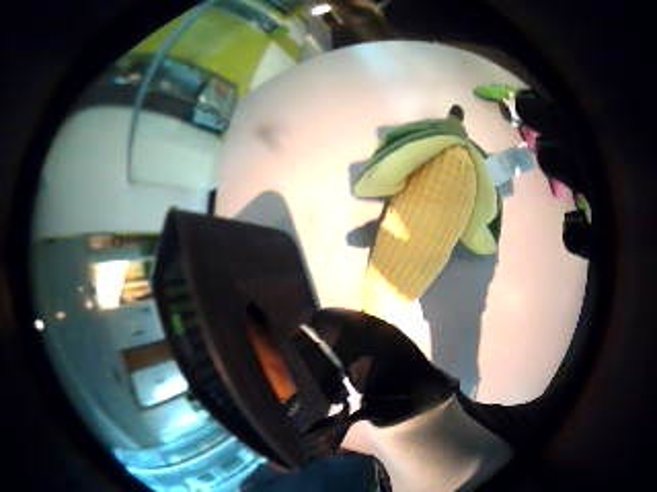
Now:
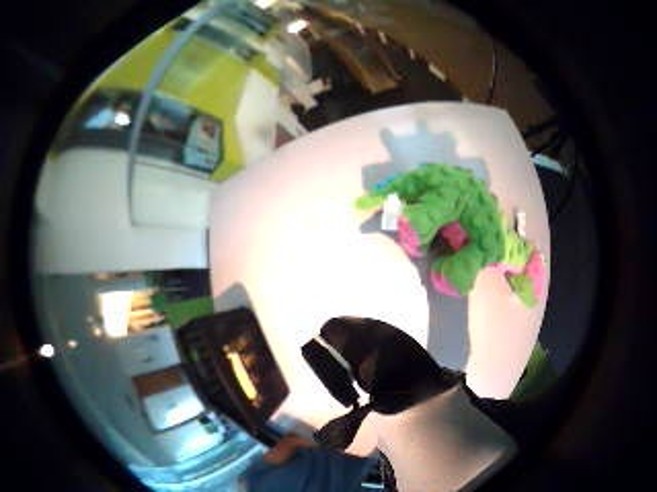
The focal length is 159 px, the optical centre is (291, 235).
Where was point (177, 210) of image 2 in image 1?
[181, 170]
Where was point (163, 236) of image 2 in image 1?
[162, 197]
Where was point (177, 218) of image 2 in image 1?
[180, 179]
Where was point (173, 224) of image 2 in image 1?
[175, 185]
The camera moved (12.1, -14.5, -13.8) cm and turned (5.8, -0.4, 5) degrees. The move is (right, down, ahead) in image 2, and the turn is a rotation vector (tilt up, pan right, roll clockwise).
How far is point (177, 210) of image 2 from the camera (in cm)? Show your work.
Same point in image 1: (181, 170)
Lens distortion: too large to triangulate
Depth by eye ≈ 156.6 cm
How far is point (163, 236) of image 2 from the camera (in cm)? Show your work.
Same point in image 1: (162, 197)
Lens distortion: too large to triangulate
Depth by eye ≈ 141.6 cm
